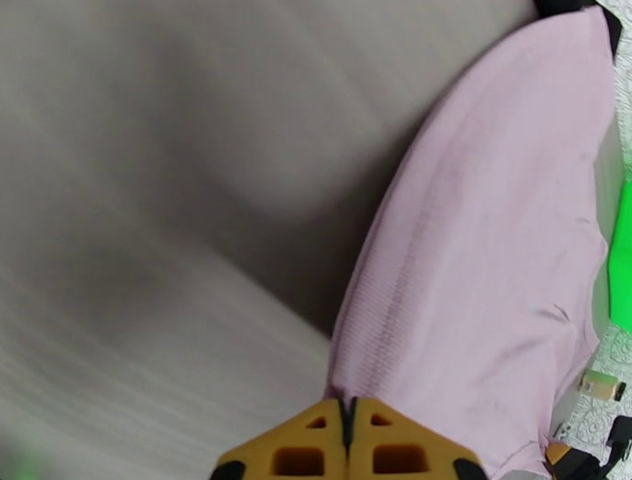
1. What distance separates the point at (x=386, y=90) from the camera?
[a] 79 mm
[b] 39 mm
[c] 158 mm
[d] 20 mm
c
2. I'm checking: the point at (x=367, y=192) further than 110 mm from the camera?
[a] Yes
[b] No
a
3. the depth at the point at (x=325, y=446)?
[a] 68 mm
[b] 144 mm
a
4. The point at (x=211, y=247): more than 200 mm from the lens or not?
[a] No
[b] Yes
a
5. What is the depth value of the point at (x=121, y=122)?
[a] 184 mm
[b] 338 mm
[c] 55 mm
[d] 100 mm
d
